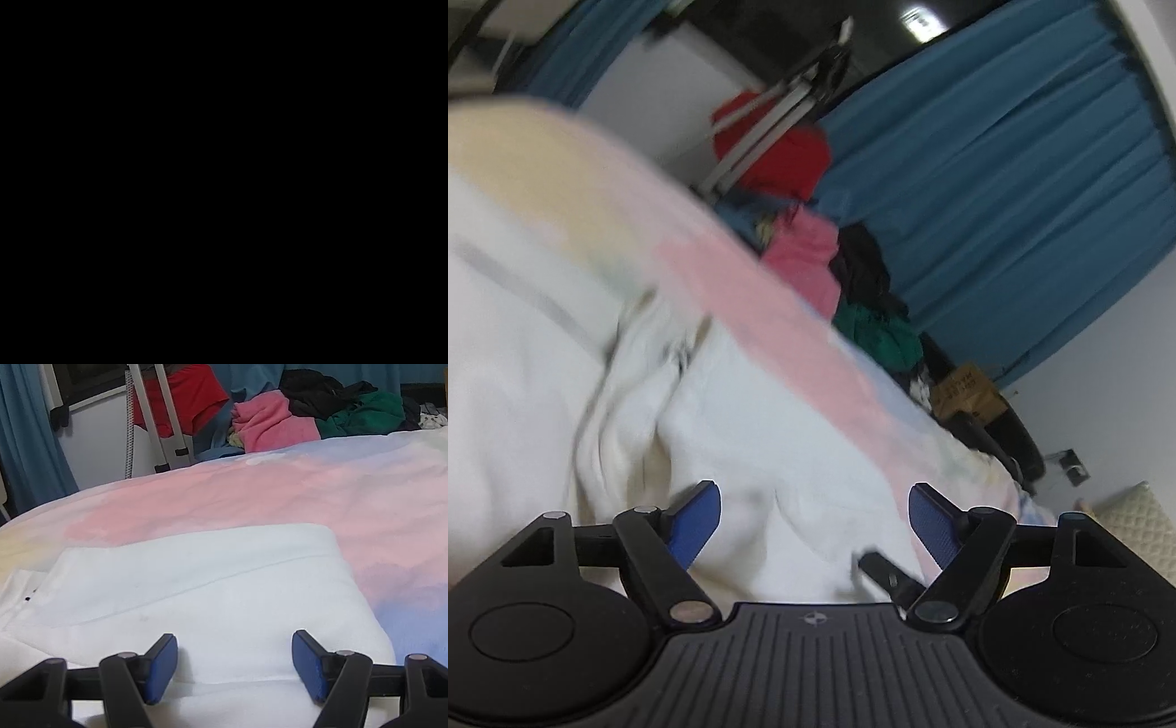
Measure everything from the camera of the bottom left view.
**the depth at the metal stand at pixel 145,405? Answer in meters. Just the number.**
1.024

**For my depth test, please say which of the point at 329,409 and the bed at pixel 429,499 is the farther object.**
point at 329,409

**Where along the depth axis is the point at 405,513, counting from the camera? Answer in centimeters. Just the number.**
30.9

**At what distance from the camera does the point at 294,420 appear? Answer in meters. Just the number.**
1.216

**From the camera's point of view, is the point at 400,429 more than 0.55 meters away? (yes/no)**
Yes

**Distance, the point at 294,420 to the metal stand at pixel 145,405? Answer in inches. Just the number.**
22.4

